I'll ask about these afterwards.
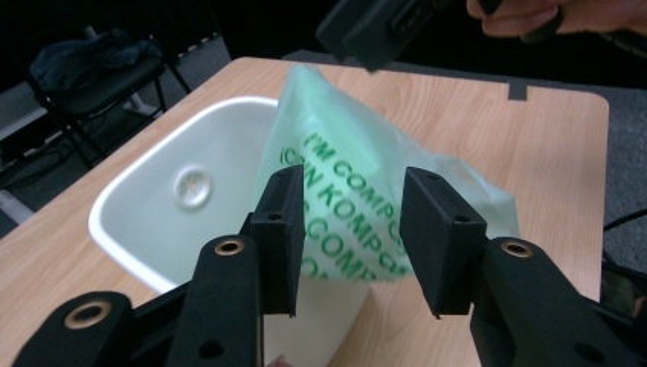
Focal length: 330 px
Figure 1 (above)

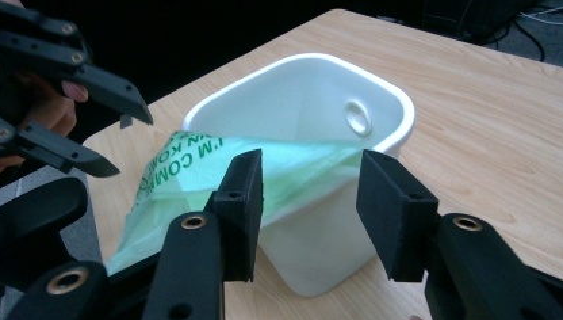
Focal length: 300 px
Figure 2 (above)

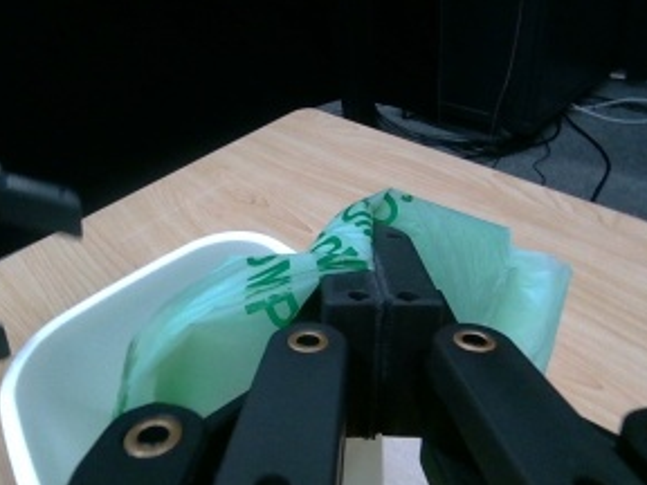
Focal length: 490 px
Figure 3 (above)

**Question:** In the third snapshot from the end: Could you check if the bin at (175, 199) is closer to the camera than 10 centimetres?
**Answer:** no

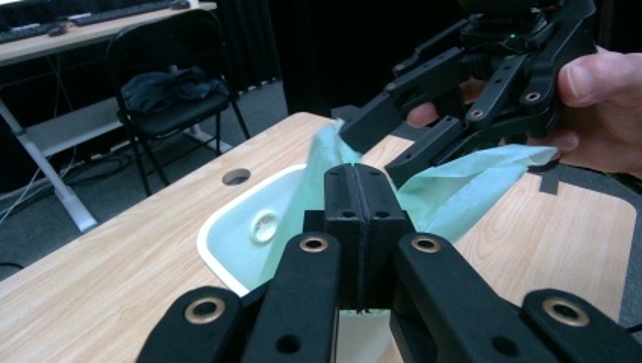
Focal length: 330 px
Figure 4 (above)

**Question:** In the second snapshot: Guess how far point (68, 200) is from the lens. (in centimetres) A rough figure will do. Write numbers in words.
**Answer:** forty centimetres

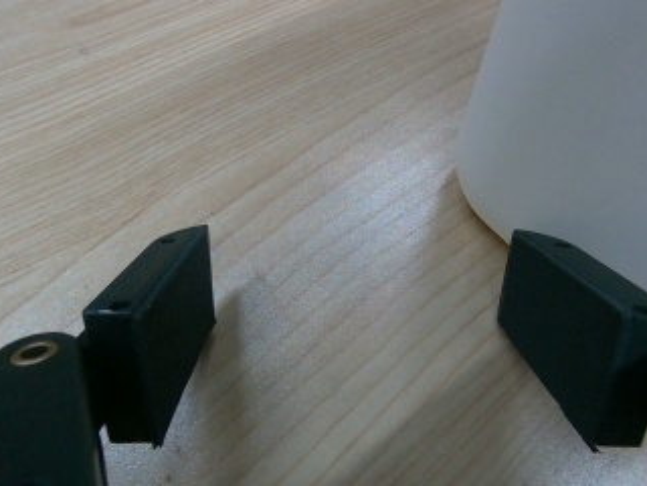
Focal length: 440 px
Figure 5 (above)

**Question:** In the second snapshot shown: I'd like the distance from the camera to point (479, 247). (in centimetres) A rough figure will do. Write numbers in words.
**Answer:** six centimetres

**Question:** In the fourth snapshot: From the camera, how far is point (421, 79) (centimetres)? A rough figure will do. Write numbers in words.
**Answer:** twenty centimetres

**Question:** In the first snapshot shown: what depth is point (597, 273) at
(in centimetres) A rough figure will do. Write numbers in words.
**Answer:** twenty-six centimetres

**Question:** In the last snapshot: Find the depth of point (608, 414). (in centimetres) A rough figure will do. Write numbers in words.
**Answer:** seven centimetres

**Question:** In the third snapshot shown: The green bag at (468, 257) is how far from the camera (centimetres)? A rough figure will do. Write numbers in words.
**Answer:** fourteen centimetres

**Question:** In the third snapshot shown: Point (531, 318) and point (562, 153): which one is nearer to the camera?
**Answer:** point (531, 318)

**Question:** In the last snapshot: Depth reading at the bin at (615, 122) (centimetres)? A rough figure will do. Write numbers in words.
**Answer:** eight centimetres

